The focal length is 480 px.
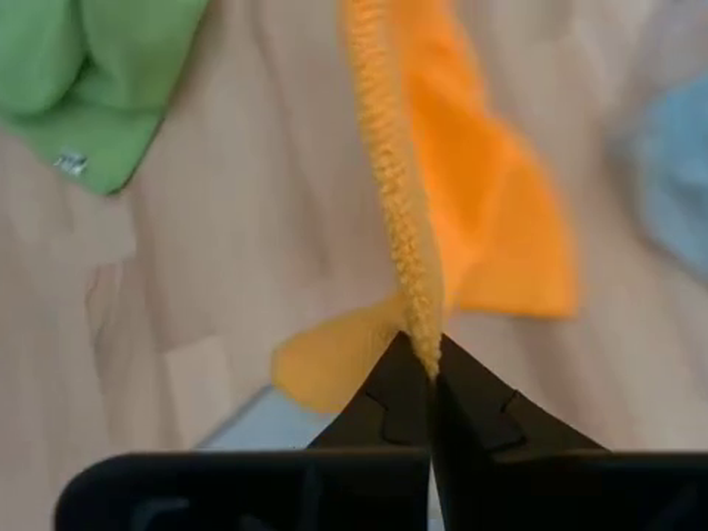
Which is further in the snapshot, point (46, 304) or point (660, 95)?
point (46, 304)

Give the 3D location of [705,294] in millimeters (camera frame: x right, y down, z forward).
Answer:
(250, 20, 321)

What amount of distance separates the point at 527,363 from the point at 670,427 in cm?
10.4

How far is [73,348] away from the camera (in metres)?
0.37

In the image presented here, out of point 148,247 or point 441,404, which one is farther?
point 148,247

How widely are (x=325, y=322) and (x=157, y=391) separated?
13.2 centimetres

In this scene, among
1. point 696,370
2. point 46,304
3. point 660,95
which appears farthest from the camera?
point 46,304

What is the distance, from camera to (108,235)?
381 millimetres

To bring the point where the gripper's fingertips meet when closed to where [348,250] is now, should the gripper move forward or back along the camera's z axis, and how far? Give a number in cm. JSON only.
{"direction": "forward", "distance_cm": 24.9}

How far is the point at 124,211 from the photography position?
1.258 feet

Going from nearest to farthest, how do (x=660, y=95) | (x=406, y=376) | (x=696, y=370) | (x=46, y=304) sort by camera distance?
(x=406, y=376) → (x=696, y=370) → (x=660, y=95) → (x=46, y=304)

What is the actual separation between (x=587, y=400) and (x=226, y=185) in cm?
30.9

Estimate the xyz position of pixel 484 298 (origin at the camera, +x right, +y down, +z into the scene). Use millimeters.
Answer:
(93, 24, 334)

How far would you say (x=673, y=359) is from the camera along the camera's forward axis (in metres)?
0.32

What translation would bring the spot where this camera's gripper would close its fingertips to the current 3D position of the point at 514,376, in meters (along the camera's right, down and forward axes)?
(0.095, 0.059, 0.220)

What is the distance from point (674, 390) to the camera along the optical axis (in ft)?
1.03

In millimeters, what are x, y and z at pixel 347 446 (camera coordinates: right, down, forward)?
(-1, 22, 59)

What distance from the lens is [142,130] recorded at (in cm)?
39.0

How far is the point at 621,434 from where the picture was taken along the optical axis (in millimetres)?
313

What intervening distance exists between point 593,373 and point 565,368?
0.02m

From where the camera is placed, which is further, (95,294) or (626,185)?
(95,294)

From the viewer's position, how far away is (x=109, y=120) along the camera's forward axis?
391 mm

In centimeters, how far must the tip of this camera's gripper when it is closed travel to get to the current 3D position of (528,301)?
24.7

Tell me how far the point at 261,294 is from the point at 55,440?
0.18 metres

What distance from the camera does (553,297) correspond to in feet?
1.08

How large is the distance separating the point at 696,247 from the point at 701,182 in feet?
0.15

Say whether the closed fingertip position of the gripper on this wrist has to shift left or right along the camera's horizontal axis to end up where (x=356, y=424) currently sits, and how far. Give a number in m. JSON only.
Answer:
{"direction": "left", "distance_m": 0.017}
